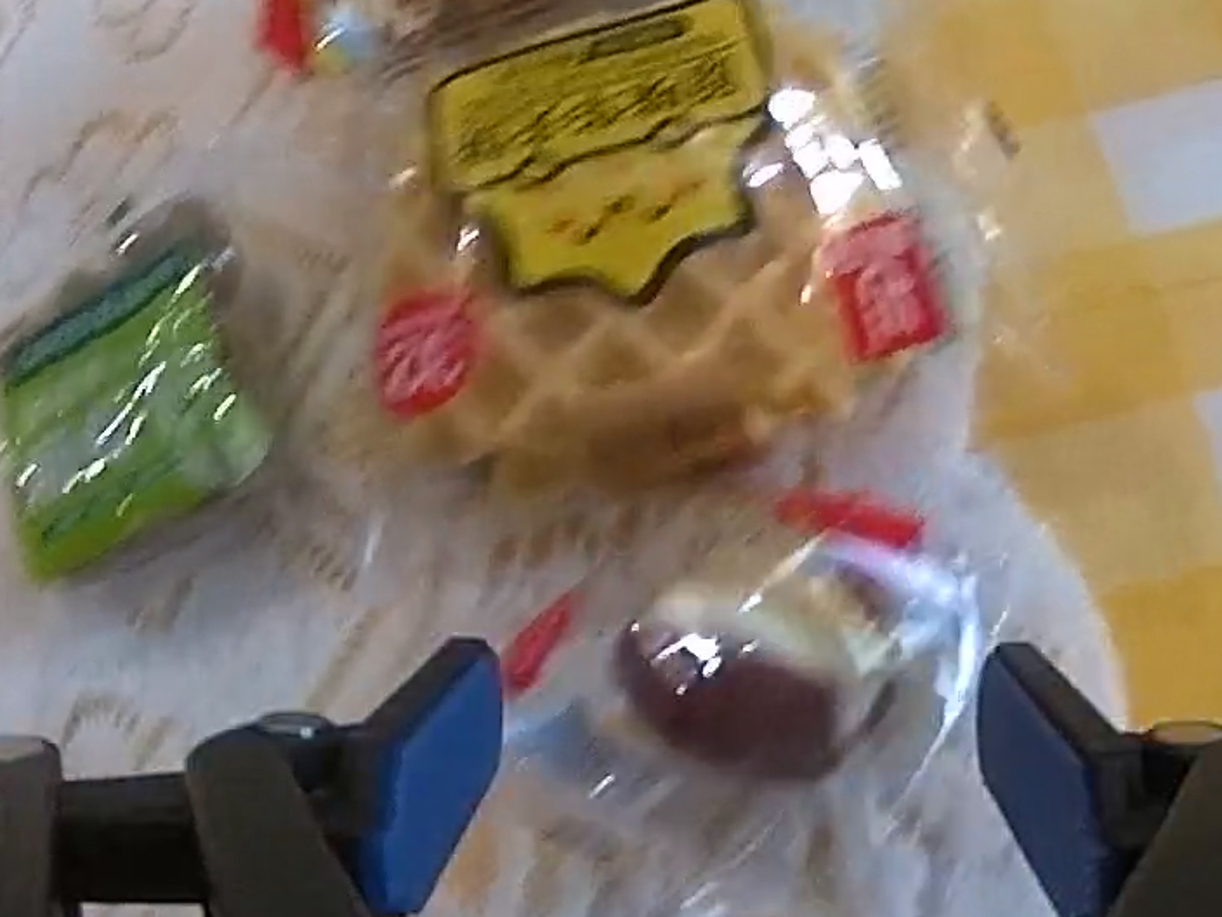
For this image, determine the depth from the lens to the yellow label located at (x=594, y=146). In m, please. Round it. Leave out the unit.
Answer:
0.20
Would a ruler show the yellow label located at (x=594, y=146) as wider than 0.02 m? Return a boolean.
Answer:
true
